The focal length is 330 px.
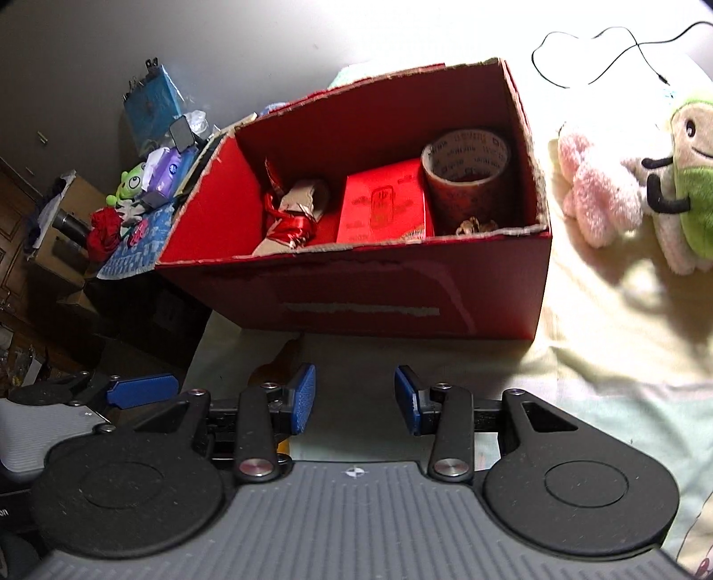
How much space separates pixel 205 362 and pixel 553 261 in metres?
0.360

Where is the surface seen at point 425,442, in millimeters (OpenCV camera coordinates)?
(48, 108, 214)

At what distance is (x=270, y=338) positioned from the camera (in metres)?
0.315

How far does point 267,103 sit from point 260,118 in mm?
506

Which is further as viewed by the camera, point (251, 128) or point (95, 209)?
point (95, 209)

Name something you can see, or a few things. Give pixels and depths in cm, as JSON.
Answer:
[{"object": "gourd", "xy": [274, 368], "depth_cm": 26.3}]

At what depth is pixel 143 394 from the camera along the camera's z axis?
0.555 ft

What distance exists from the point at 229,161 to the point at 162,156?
20.59 inches

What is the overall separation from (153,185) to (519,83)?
76.1 cm

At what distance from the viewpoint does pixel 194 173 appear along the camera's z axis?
558 mm

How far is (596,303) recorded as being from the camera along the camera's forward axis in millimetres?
205

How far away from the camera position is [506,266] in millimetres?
145

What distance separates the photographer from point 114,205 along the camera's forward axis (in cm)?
80.4

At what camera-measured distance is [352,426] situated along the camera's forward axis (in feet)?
0.789

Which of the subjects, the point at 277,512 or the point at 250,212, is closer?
the point at 277,512

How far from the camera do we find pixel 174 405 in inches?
3.02

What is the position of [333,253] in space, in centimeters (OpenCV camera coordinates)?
(-1.2, -1.8, 16.5)

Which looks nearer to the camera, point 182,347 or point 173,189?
point 173,189
